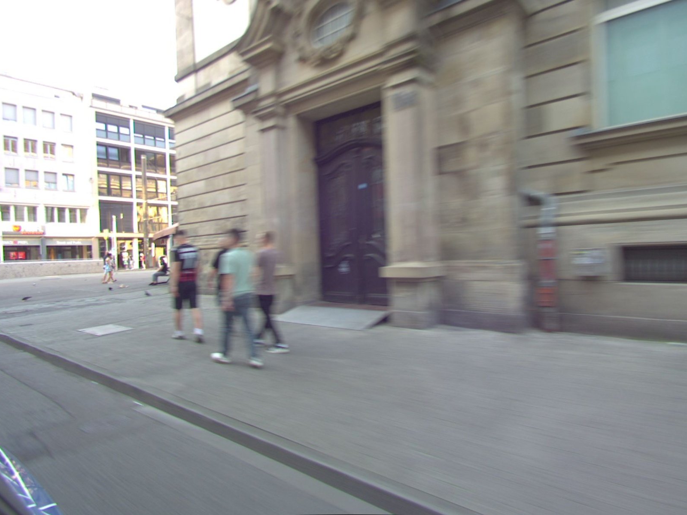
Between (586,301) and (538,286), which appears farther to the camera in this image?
(538,286)

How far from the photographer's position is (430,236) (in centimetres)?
682

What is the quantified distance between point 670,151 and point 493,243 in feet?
8.17

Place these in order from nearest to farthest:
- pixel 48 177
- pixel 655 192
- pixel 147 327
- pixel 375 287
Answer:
pixel 655 192, pixel 375 287, pixel 147 327, pixel 48 177

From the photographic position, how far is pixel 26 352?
7.76 m

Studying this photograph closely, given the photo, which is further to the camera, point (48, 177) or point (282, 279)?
point (48, 177)

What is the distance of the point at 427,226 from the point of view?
679 cm

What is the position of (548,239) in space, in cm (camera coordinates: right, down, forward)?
(296, -25, 613)

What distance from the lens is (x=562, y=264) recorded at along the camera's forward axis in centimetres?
610

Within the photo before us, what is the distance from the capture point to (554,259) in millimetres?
6049

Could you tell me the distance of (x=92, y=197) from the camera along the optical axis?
50.0m

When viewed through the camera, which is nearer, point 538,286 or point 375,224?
point 538,286

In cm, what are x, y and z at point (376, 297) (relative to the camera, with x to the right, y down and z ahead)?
(64, 76, 833)

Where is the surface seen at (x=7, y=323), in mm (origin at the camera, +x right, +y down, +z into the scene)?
(-8374, 1602, 10877)

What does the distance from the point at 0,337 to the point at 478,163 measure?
10.0 m

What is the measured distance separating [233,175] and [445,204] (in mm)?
8360

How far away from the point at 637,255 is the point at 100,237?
180 ft

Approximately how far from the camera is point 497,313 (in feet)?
20.7

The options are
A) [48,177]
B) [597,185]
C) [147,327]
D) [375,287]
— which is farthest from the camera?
[48,177]

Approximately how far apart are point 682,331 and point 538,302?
5.70 feet

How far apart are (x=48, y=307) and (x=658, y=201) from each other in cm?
1708

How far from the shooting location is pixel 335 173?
9052 millimetres

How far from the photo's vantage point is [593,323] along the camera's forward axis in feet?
19.3
